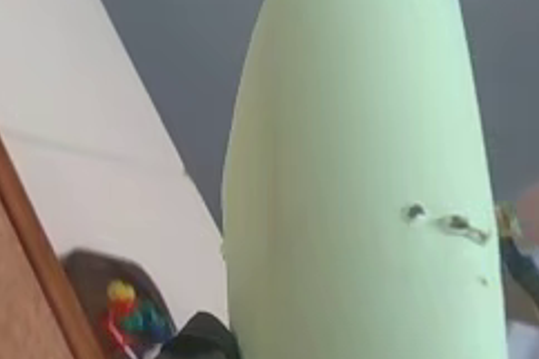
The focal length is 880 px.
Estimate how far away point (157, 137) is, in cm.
59.0
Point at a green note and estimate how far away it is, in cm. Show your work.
Position in the image: (361, 226)
Endpoints: (231, 301), (497, 276)
Apparent span = √((497 - 231)² + (301 - 276)²) = 267 px
Physical span ≈ 2.4 cm
Depth = focal length × physical span / apparent span = 880 × 2.4 / 267 = 7.9 cm
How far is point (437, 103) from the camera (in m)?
0.083
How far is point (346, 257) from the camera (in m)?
0.074
